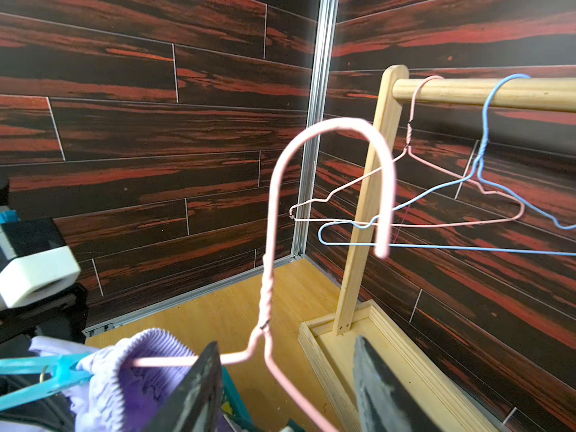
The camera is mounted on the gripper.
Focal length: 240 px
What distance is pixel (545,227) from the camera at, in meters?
Estimated at 0.41 meters.
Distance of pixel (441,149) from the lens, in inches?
Pixel (441,149) sits about 20 inches away.
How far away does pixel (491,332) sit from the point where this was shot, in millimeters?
Roughly 506 millimeters from the viewpoint.
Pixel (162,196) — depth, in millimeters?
Depth: 626 millimeters.
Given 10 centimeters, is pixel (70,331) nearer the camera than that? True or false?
false
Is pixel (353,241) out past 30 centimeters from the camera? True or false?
true
